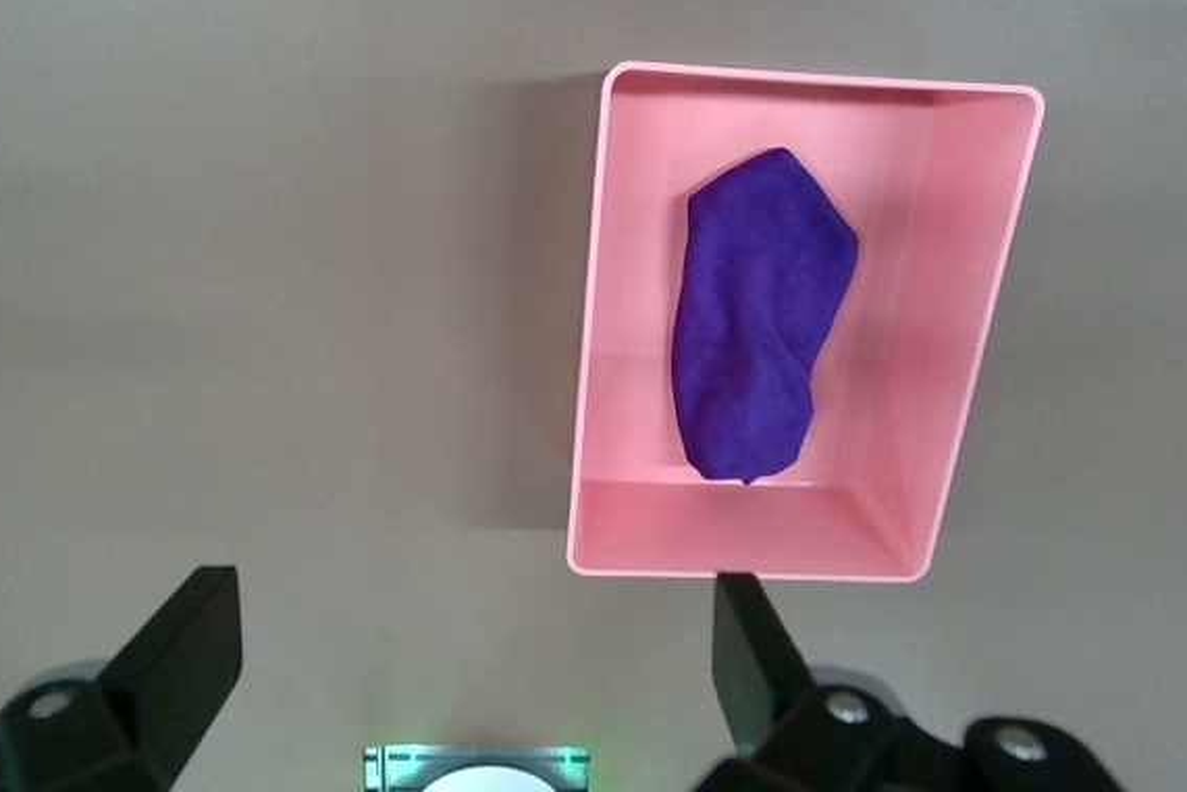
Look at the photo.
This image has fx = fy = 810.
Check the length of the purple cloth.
0.231 m.
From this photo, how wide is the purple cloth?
0.106 m.
